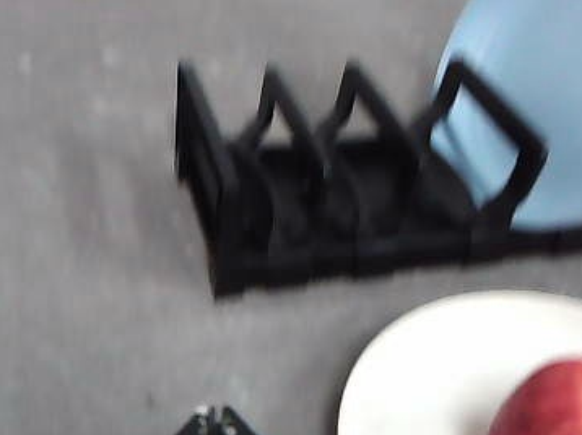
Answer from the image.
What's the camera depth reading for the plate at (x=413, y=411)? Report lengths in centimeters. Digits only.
34.4

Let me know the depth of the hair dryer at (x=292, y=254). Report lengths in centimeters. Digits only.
not in frame

